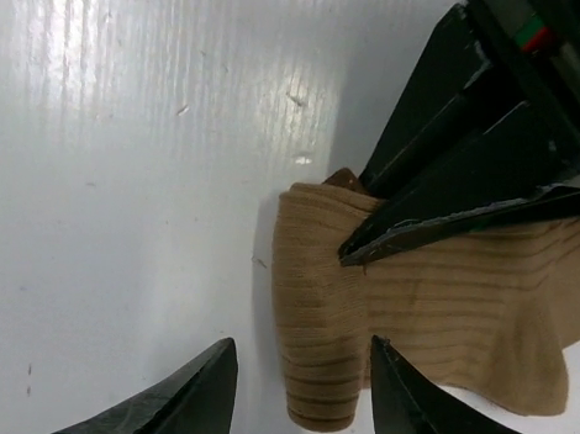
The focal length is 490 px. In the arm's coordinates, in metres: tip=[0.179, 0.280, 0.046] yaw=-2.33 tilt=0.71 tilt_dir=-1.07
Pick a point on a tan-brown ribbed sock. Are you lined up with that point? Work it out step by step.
Tan-brown ribbed sock: at (483, 308)
Where the gripper would land if lowered straight down: (292, 337)
Gap right in the image: about 0.081 m
Gap up in the image: about 0.001 m
Image right, in the arm's axes = (cos(yaw), sin(yaw)) = (cos(-2.33), sin(-2.33)) = (-0.688, -0.725)
Image up, in the arm's axes = (-sin(yaw), cos(yaw)) = (0.725, -0.688)
Move = gap right * image right + gap up * image up = 0.081 * (-0.688, -0.725) + 0.001 * (0.725, -0.688) = (-0.055, -0.059) m
Goal = tip + move = (0.179, 0.280) + (-0.055, -0.059) = (0.124, 0.221) m
Length of the move = sqrt((-0.055)^2 + (-0.059)^2) = 0.081 m
Lined up (within 0.02 m)? 0.081 >= 0.02, so no
